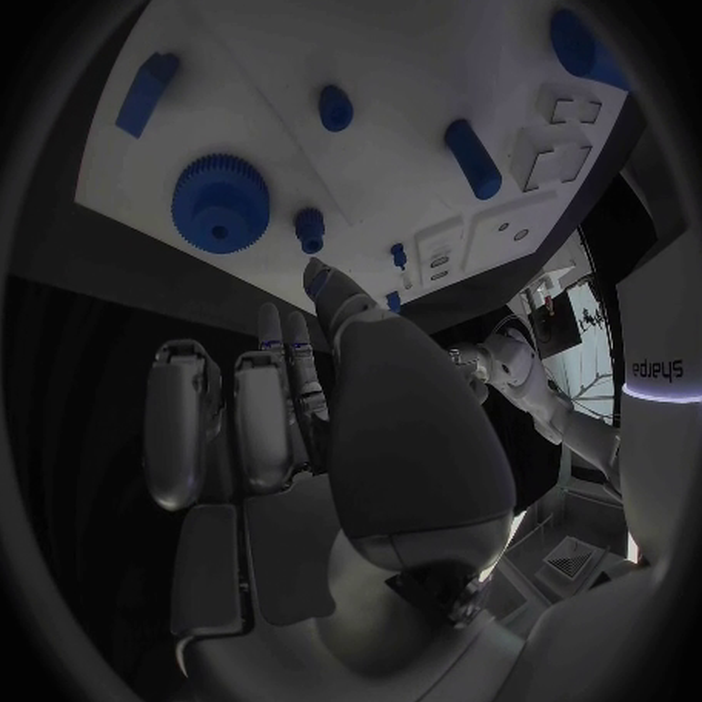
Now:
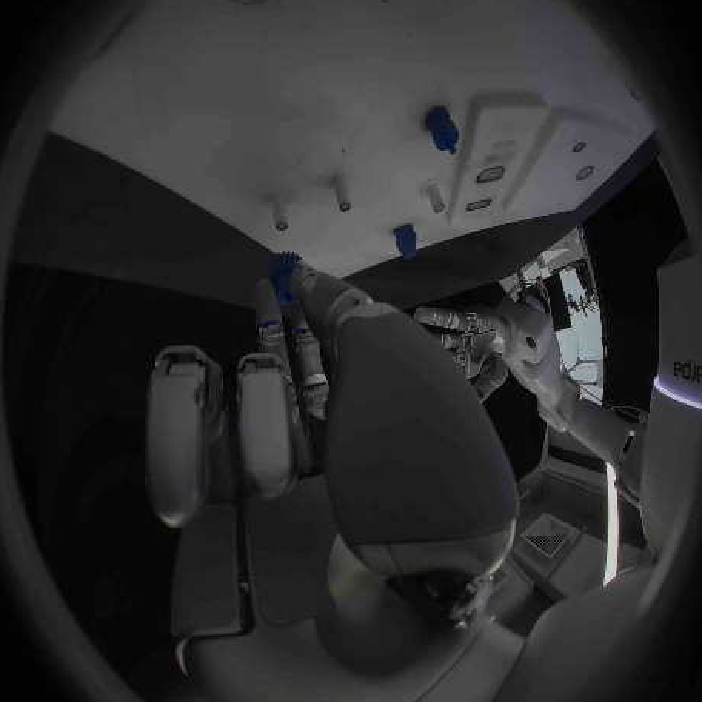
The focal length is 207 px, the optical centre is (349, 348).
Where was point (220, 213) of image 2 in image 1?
[285, 299]
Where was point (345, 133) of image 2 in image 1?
[349, 264]
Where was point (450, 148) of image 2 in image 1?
[402, 266]
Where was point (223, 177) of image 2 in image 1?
[290, 286]
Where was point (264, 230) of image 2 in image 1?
[307, 305]
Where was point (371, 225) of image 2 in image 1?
[370, 296]
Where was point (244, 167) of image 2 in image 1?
[300, 282]
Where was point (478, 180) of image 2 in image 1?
[432, 265]
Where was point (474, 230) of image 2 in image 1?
[448, 284]
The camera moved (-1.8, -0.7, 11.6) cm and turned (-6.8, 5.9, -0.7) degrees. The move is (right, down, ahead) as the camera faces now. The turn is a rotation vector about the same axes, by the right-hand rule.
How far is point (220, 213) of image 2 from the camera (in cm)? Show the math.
Same point in image 1: (285, 299)
Lens distortion: too large to triangulate
Depth by eye ≈ 10.4 cm
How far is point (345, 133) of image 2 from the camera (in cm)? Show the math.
Same point in image 1: (349, 264)
Lens distortion: too large to triangulate
Depth by eye ≈ 8.4 cm
